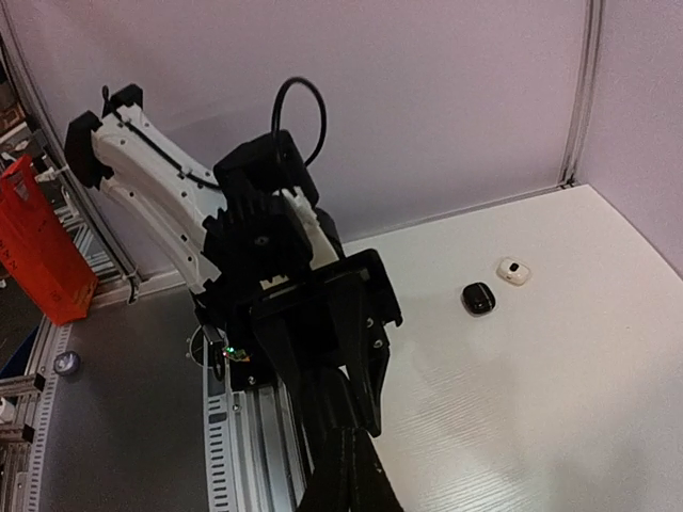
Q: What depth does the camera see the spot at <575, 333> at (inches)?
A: Roughly 18.4 in from the viewpoint.
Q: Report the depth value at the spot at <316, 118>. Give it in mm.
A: Maybe 574 mm.
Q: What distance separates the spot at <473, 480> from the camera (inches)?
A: 14.1 in, roughly.
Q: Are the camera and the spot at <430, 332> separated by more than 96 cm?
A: No.
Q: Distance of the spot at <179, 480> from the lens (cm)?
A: About 39.5 cm from the camera.
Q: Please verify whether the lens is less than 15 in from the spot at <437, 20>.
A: No.
